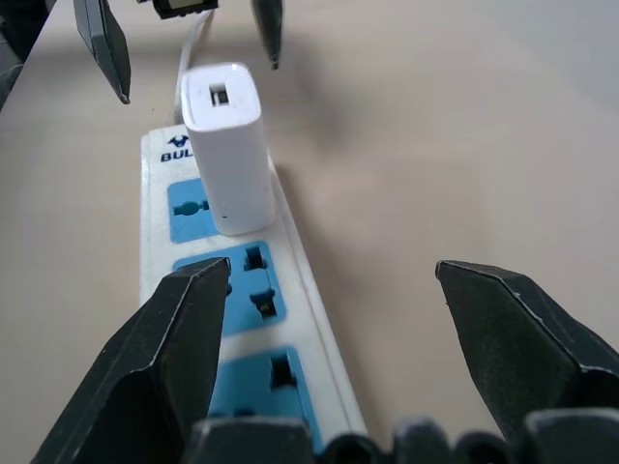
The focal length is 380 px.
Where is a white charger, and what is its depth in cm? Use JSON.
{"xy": [226, 145], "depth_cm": 11.9}
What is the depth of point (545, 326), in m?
0.065
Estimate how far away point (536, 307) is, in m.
0.068
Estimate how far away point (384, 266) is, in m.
0.156
